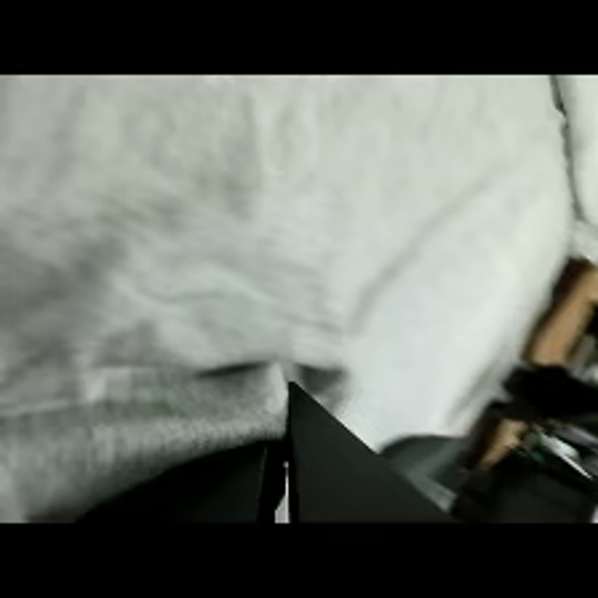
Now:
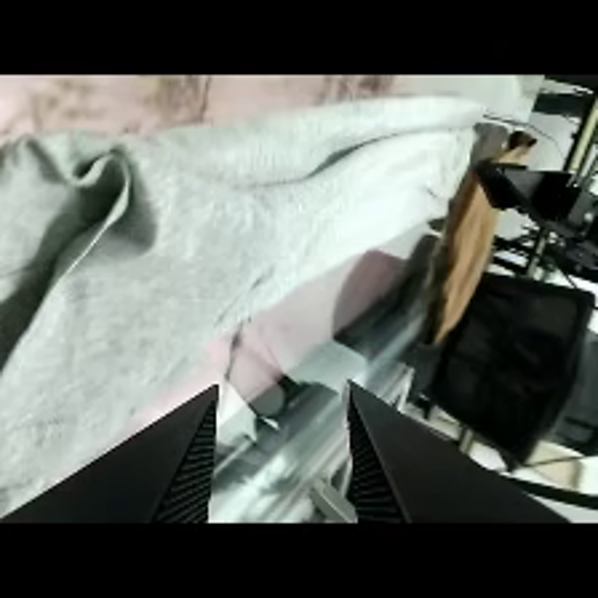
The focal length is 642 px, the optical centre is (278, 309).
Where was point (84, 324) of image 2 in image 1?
out of view
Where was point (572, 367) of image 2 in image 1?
out of view
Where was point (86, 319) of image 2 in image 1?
out of view
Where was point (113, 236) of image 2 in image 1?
out of view
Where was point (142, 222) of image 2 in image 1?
out of view
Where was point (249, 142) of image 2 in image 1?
out of view
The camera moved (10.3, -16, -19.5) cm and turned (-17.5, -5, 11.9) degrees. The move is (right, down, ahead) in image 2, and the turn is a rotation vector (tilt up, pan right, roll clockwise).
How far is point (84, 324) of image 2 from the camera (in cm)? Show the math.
In image 1: out of view, so can't triangulate
Estimated depth ~ 30.0 cm
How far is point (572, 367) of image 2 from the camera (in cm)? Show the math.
In image 1: out of view, so can't triangulate
Estimated depth ~ 157.7 cm
